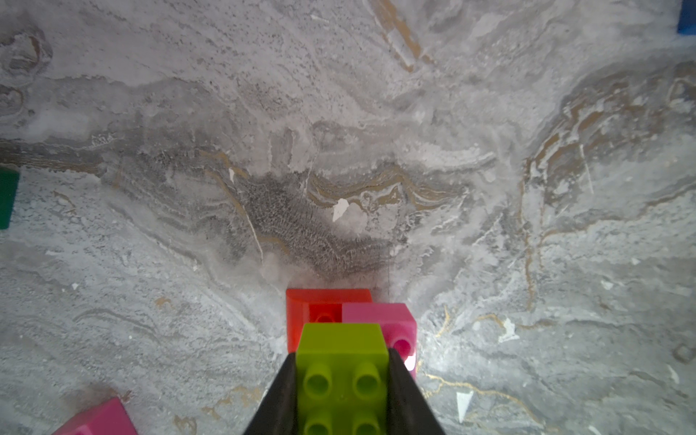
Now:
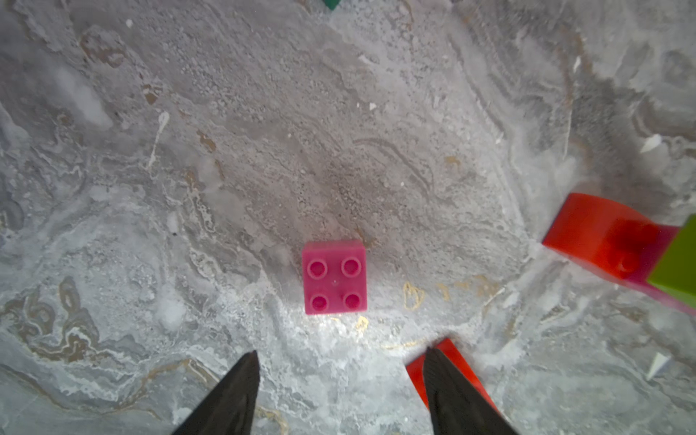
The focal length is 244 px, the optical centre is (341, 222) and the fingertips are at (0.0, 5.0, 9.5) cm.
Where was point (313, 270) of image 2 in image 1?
out of view
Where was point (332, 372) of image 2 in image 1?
out of view
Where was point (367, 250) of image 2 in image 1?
[127, 403]
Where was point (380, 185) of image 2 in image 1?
[112, 345]
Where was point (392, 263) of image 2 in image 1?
[154, 406]
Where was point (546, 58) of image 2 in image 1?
[201, 182]
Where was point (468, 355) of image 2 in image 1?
out of view
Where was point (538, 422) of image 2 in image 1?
out of view
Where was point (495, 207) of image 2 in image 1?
[221, 324]
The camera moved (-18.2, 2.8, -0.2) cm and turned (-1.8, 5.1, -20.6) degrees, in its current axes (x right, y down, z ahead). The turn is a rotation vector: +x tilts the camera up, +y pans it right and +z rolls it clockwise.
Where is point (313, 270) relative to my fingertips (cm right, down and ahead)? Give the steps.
Same point in image 1: out of view, so can't triangulate
Estimated depth ≈ 11.5 cm
Right of the camera ≈ -1.4 cm
Down from the camera ≈ 2.1 cm
From the fingertips = (right, down, depth) - fingertips = (-1.4, 2.1, 11.5) - (0.0, 5.0, 9.5) = (-1.4, -2.9, 2.0) cm
Would the fingertips close on that exact spot? no
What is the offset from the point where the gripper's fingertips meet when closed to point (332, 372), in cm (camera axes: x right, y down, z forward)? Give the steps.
Same point in image 1: out of view, so can't triangulate
Estimated depth ≈ 14.5 cm
Right of the camera ≈ -0.5 cm
Down from the camera ≈ 8.3 cm
From the fingertips = (right, down, depth) - fingertips = (-0.5, 8.3, 14.5) - (0.0, 5.0, 9.5) = (-0.5, 3.3, 5.0) cm
Would the fingertips close on that exact spot? no
